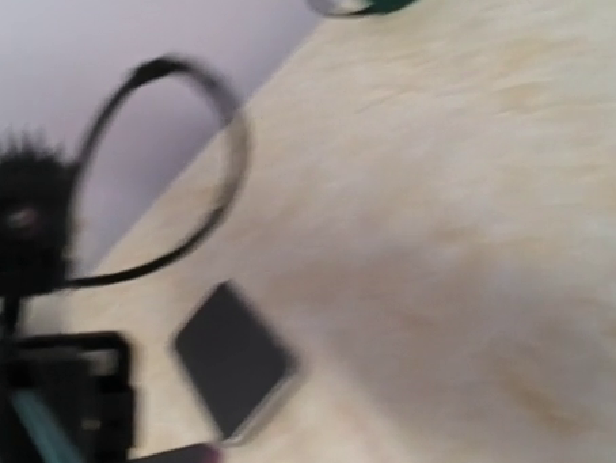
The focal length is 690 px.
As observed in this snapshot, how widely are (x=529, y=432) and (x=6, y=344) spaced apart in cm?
22.9

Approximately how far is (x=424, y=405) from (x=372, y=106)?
0.281m

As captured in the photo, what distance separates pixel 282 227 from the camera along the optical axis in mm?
542

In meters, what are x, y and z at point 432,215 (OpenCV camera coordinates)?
(0.079, -0.010, 0.436)

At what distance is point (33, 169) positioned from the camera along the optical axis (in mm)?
206

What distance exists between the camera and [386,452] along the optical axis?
35.1cm

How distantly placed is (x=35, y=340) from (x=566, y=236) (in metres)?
0.266

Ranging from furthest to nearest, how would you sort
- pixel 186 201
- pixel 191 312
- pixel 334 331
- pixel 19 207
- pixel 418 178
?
pixel 186 201 → pixel 191 312 → pixel 418 178 → pixel 334 331 → pixel 19 207

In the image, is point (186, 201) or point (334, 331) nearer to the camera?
point (334, 331)

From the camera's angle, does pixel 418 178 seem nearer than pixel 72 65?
Yes

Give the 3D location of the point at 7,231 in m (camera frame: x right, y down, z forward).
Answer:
(-0.096, 0.000, 0.210)

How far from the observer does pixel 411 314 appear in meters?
0.398

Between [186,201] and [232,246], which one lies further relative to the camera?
[186,201]

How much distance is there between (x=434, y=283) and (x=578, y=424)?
13.1cm

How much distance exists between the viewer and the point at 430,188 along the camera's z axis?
0.452 metres

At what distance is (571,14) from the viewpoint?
45.8 centimetres

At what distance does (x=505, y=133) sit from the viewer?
0.433 metres

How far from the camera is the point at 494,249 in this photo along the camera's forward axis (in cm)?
38.5

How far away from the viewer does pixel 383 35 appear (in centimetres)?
61.8

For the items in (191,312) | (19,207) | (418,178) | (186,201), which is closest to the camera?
(19,207)

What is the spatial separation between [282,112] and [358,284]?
0.877 ft

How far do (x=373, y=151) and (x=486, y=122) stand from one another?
9.7cm

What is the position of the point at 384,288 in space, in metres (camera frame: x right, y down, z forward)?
(0.047, 0.035, 0.426)
